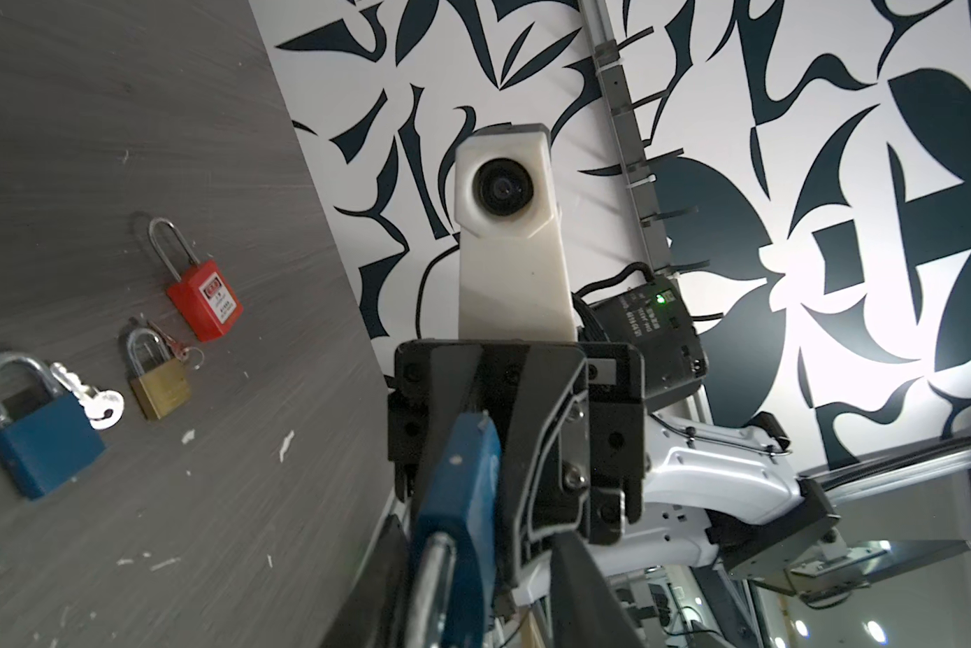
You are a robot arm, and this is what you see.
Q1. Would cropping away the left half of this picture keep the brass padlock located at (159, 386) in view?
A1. No

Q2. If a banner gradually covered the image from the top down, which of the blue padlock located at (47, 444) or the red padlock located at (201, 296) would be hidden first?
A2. The red padlock

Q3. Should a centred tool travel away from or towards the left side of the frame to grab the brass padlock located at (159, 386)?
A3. Towards

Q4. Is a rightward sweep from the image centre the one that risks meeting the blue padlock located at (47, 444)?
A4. No

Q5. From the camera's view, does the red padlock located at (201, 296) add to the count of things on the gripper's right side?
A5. No

